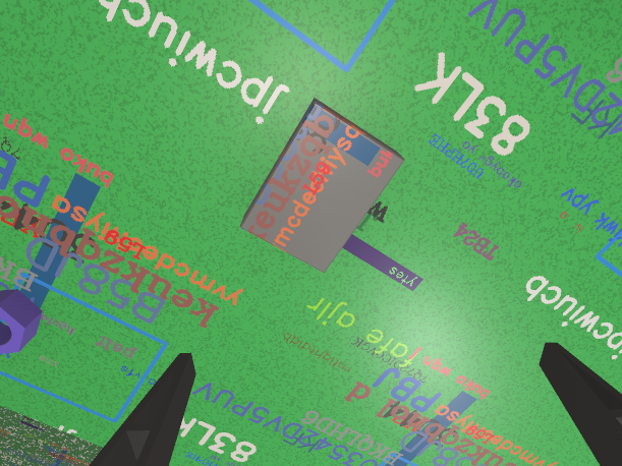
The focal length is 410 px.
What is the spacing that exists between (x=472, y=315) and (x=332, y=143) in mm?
143

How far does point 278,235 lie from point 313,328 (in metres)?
0.076

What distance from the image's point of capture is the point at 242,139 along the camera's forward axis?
0.681ft

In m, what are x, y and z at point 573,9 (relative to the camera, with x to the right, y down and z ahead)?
(0.121, -0.103, 0.186)

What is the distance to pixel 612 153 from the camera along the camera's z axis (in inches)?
8.36

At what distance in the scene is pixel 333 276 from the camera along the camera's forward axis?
239mm

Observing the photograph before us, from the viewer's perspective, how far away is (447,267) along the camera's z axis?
0.238 metres

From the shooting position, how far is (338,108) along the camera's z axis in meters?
0.202

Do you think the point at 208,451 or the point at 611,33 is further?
the point at 208,451

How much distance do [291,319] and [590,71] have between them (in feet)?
0.674

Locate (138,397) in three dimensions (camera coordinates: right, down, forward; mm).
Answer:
(-114, 109, 273)

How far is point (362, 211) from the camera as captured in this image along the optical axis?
0.202m

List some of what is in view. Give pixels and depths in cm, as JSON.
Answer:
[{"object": "nut", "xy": [17, 318], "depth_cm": 23.0}, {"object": "box", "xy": [321, 186], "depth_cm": 19.7}]

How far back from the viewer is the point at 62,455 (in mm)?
1277

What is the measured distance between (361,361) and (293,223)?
0.114 meters

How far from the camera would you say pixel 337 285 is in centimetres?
24.2

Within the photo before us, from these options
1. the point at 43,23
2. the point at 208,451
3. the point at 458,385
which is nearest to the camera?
the point at 43,23
